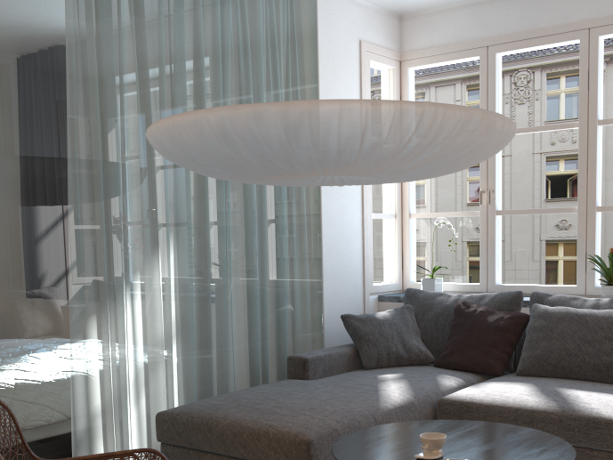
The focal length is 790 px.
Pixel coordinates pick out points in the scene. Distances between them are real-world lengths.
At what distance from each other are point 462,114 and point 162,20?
2019mm

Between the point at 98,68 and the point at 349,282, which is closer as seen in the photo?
the point at 98,68

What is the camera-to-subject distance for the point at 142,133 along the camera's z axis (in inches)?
157

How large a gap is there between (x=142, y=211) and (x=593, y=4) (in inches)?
119

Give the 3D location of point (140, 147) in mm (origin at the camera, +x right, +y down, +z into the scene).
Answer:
(-811, -397, 3977)

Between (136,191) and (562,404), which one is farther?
(136,191)

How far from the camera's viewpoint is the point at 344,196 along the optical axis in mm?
5266

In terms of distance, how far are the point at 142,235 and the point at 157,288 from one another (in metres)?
0.28

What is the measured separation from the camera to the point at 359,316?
4.81 m

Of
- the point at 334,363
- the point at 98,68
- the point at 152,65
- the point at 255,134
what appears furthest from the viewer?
the point at 334,363

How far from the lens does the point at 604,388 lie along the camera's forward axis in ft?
12.5

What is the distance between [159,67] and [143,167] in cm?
52

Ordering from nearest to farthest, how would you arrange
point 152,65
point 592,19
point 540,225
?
point 152,65 → point 592,19 → point 540,225

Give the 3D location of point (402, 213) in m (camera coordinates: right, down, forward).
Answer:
(0.71, -0.12, 5.81)

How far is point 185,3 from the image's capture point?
13.9ft

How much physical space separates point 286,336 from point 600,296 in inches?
78.5

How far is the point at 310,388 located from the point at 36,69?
196cm

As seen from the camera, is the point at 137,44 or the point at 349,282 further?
the point at 349,282

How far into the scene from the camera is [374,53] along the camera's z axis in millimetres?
5552

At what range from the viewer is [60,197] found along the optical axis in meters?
3.62

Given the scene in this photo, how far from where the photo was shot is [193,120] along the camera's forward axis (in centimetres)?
272

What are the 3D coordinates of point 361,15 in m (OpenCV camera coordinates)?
(0.37, -1.42, 5.46)

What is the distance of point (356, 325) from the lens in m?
4.75
